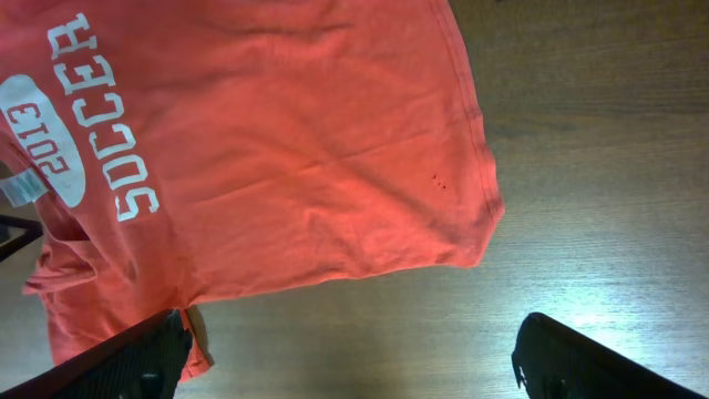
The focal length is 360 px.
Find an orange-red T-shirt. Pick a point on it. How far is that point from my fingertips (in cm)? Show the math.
Where the fingertips would meet: pixel (350, 330), depth ≈ 9.5 cm
Orange-red T-shirt: pixel (245, 133), depth ≈ 37.1 cm
Forward = object depth - fingertip depth = 37.1 - 9.5 = 27.6 cm
Right of the fingertips ≈ -10.9 cm
Down from the fingertips ≈ -10.2 cm
Distance = sqrt(forward^2 + right^2 + down^2) = sqrt(27.6^2 + (-10.9)^2 + (-10.2)^2) = 31.4 cm
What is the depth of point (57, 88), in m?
0.37
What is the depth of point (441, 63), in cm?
33.7
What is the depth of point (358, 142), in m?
0.36
